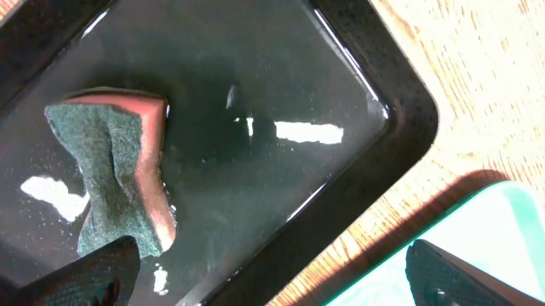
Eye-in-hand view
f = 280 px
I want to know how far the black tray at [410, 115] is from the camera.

The camera is 176 mm from the black tray at [410, 115].

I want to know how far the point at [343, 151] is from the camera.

The camera is 196 mm from the point at [343, 151].

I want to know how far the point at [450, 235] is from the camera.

The camera is 242 mm from the point at [450, 235].

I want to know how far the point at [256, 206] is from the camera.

The camera is 194 mm from the point at [256, 206].

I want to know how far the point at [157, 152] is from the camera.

The camera is 161 mm from the point at [157, 152].

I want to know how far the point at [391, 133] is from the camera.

The camera is 191 mm from the point at [391, 133].

